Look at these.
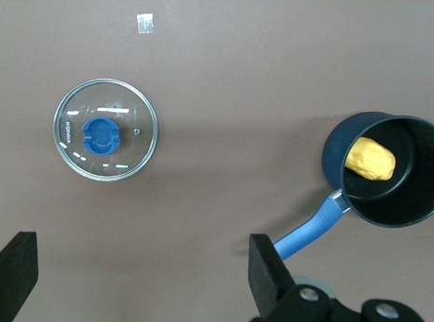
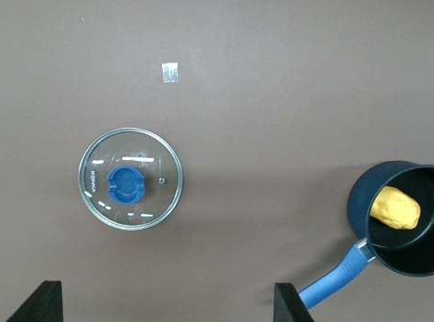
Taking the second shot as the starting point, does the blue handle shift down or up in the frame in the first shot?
up
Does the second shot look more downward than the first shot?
no
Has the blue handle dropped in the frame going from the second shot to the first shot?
no
